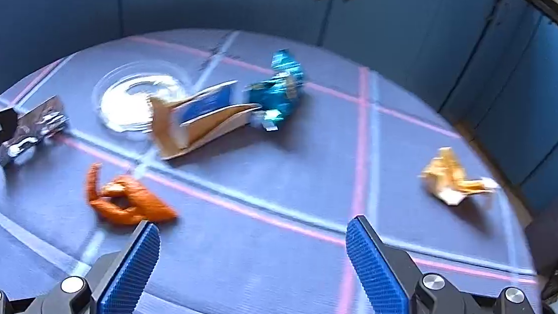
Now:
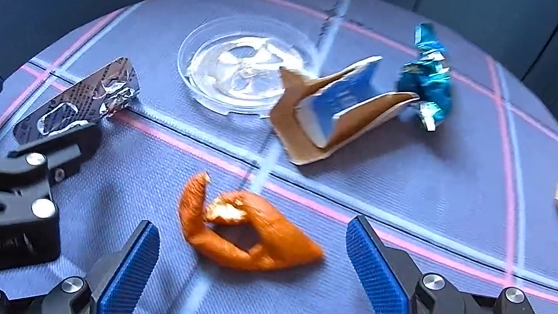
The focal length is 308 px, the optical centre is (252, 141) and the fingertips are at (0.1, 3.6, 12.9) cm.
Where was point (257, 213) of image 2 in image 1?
[130, 185]
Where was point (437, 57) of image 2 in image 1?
[284, 75]
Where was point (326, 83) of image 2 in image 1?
[180, 103]
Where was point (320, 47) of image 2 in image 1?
[197, 79]
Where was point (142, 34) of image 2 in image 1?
[73, 79]
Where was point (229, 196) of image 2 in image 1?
[116, 178]
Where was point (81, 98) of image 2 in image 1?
[29, 123]
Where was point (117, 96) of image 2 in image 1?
[53, 122]
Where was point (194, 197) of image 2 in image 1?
[90, 176]
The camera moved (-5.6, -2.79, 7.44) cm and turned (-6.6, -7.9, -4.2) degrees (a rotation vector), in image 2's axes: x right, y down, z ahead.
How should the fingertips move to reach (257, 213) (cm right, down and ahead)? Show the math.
Match in image 1: (130, 185)
Lens distortion: too large to triangulate
Estimated depth ≈ 12.4 cm
Right of the camera = (x − centre x) × depth / focal length = (257 − 252) × 12.4 / 308 = 0.2 cm
Down from the camera = (y − centre y) × depth / focal length = (213 − 141) × 12.4 / 308 = 2.9 cm
From the fingertips = (right, down, depth) − fingertips = (0.2, 2.9, 12.4) − (0.1, 3.6, 12.9) = (0.1, -0.7, -0.5) cm
If I closed now, would that point be between the fingertips? yes
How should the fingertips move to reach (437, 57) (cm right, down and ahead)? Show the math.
Match in image 1: (284, 75)
Lens distortion: too large to triangulate
Estimated depth ≈ 17.5 cm
Right of the camera ≈ 12.4 cm
Down from the camera ≈ -5.6 cm
From the fingertips = (right, down, depth) − fingertips = (12.4, -5.6, 17.5) − (0.1, 3.6, 12.9) = (12.3, -9.2, 4.6) cm
If I closed now, would that point be between the fingertips? no
